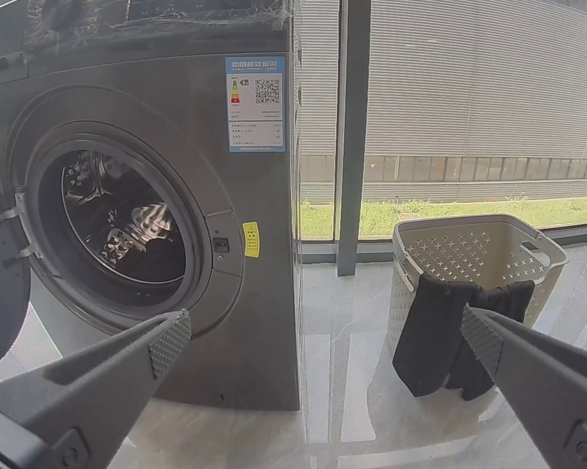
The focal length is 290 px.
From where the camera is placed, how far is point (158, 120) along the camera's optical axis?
323 mm

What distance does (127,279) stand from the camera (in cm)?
55.7

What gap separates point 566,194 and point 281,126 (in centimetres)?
150.2

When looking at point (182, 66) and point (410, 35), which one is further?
point (410, 35)

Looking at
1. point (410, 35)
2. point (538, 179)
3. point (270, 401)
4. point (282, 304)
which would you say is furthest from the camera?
point (538, 179)

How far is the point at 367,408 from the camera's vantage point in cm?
64.9

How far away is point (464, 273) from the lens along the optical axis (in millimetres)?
778

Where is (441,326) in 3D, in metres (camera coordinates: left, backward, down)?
(-0.263, -0.496, 0.178)

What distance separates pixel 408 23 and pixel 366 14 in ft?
0.705

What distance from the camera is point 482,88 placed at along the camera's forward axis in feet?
2.714

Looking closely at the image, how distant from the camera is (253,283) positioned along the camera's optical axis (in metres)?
0.439

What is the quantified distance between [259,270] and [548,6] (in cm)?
134.5

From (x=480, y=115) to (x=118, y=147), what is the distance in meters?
1.118

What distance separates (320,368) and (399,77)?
3.030 feet

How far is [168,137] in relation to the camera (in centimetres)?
33.4

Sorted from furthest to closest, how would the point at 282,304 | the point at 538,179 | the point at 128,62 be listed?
the point at 538,179 > the point at 282,304 > the point at 128,62

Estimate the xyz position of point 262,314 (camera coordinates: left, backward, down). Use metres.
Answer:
(0.049, -0.472, 0.130)

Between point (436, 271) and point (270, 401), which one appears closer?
point (270, 401)

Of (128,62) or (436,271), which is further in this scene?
(436,271)

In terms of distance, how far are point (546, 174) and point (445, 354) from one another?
1068mm

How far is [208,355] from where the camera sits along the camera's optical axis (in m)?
0.540

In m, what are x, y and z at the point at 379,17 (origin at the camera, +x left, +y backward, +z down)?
(-0.269, -0.730, -0.684)

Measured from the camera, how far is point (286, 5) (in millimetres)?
249
